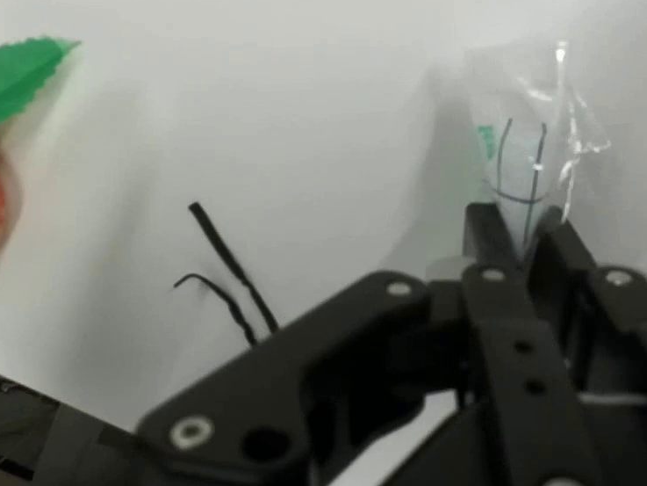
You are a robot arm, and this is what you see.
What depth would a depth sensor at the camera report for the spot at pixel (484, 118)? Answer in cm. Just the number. 14.8
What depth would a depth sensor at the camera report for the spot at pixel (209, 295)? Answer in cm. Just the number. 17.5
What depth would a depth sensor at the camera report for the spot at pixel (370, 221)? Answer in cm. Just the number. 16.4
